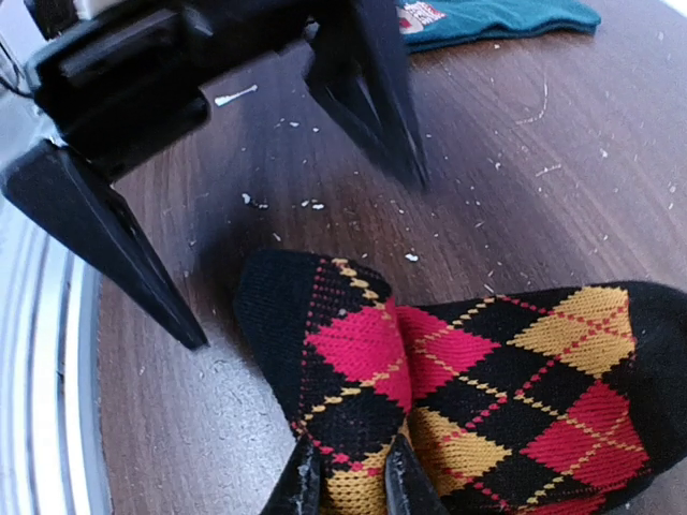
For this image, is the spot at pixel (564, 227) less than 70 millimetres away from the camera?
No.
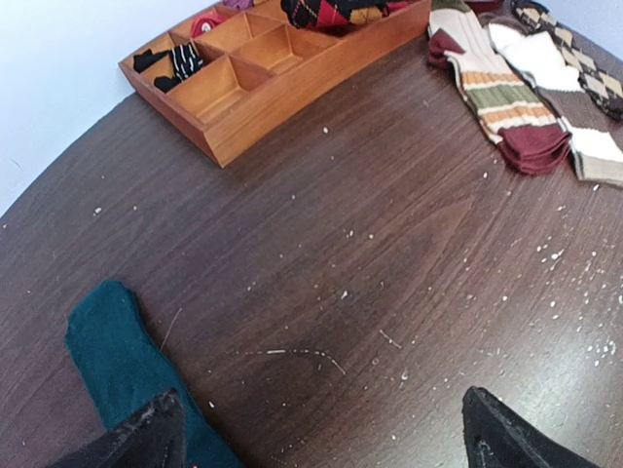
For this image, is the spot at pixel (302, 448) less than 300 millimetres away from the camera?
Yes.
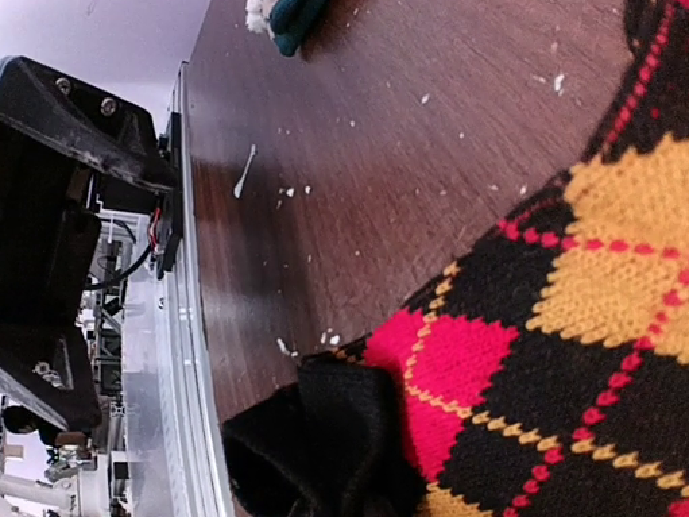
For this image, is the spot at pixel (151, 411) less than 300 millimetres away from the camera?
No.
